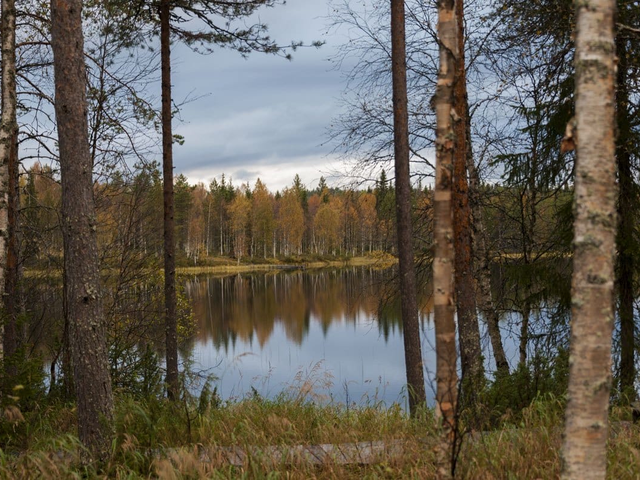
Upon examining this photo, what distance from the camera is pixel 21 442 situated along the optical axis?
523cm

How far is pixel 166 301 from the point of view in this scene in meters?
9.11

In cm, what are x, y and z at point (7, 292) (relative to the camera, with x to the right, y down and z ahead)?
(-475, 79, 789)

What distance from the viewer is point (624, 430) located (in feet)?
13.5

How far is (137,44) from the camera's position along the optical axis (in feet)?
32.8

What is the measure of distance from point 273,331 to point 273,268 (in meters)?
36.4

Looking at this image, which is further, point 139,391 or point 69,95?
point 139,391

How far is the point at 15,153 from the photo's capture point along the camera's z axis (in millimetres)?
8891

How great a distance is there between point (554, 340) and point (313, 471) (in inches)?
227

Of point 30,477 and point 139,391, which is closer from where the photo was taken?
point 30,477

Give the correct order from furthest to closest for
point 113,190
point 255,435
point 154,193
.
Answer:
point 154,193
point 113,190
point 255,435

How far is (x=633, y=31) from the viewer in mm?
5176

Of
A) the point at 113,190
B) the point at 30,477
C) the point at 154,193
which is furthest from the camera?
the point at 154,193

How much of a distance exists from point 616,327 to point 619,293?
0.54 m

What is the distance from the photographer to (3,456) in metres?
3.95

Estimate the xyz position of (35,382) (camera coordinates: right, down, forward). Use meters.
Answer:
(-3.27, 1.64, 5.98)

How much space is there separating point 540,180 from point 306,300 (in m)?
28.4

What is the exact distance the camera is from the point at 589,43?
208 cm

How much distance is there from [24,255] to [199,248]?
49.9m

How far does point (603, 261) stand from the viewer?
203 centimetres

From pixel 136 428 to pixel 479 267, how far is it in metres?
7.32

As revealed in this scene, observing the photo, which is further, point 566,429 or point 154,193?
point 154,193

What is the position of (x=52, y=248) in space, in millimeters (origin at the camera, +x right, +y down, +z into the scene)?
(-5378, 176, 10465)
